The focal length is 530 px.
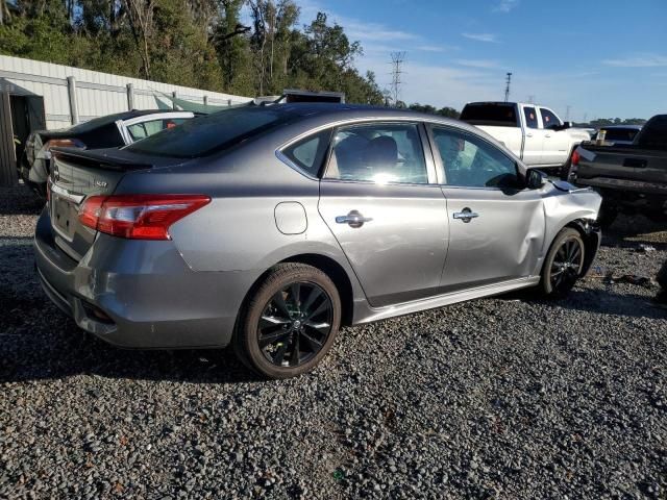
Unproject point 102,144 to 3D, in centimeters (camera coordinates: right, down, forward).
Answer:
(-307, -141, 711)

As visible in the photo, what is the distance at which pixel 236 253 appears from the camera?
2.81 metres

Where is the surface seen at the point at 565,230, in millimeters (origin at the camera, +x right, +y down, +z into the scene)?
(2120, -176, 4883)

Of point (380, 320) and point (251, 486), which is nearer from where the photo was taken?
point (251, 486)

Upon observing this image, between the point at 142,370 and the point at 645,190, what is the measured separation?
24.0 feet

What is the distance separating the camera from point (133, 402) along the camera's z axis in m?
2.88

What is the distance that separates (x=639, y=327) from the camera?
4508mm

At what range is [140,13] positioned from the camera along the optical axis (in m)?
28.7

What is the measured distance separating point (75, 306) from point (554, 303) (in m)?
4.06

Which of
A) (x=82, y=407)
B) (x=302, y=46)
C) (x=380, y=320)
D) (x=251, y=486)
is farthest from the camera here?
(x=302, y=46)

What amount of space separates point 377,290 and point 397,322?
2.90 feet

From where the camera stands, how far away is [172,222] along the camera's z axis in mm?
2652

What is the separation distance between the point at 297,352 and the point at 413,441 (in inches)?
35.0

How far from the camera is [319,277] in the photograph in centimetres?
316

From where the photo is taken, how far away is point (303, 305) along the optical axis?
319 cm

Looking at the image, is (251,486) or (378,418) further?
(378,418)

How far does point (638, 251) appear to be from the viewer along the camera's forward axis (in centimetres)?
755

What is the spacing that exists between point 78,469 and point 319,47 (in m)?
66.8

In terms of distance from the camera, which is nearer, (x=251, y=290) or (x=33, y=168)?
(x=251, y=290)

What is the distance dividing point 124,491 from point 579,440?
2222 mm

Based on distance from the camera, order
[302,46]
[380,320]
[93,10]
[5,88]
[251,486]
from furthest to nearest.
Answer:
[302,46] > [93,10] > [5,88] > [380,320] > [251,486]

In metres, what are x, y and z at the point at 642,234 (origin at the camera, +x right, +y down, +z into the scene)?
(5.12, -0.25, 8.85)

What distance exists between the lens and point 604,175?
8.12 metres
